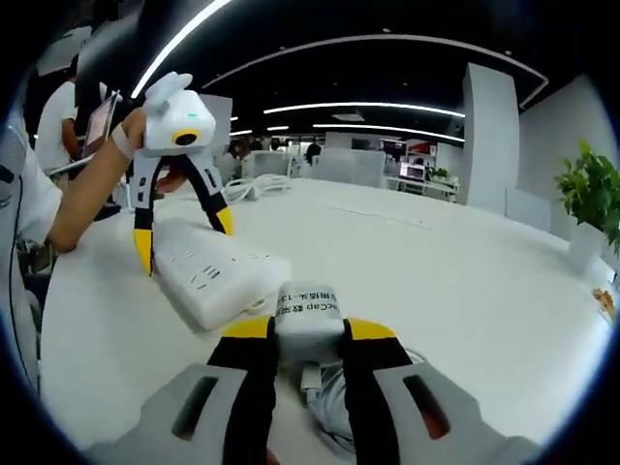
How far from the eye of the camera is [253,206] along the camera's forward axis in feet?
1.489

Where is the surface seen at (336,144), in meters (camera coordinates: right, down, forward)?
(0.688, -2.159, 4.731)

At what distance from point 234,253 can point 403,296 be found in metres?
0.152

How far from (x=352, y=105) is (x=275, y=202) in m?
4.639

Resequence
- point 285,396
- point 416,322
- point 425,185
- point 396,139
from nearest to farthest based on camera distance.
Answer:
point 285,396, point 416,322, point 425,185, point 396,139

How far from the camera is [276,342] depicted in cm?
8.8

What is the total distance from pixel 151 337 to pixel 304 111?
5455 millimetres

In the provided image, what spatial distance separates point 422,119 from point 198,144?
531.2 cm

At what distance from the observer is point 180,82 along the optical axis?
13.0 cm

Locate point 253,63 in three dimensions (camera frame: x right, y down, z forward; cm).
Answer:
(-100.5, -305.2, 267.6)

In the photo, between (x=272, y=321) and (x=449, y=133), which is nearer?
(x=272, y=321)

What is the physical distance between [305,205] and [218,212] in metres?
0.279

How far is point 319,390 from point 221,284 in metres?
0.093

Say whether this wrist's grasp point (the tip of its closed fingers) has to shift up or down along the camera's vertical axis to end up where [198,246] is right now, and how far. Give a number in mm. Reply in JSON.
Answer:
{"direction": "up", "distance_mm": 42}

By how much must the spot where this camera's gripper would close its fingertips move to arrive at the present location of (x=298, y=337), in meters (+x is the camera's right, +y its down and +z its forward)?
(-0.016, -0.006, -0.041)

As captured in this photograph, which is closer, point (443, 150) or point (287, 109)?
point (443, 150)

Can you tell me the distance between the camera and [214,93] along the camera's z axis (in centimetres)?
372.3

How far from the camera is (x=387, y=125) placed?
4.261m

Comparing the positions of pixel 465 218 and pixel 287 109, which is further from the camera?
pixel 287 109

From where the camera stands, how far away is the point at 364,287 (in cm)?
17.9

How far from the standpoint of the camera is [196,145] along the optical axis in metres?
0.178

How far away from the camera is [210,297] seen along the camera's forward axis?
0.120m

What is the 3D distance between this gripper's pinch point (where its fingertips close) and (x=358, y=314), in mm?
31

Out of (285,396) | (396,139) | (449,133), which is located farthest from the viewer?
(396,139)

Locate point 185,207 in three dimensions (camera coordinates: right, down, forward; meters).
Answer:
(-0.298, -0.058, 0.431)

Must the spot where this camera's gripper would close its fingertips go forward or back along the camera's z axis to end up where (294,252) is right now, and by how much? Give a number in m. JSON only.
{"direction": "forward", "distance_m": 0.116}

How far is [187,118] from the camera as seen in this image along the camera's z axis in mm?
141
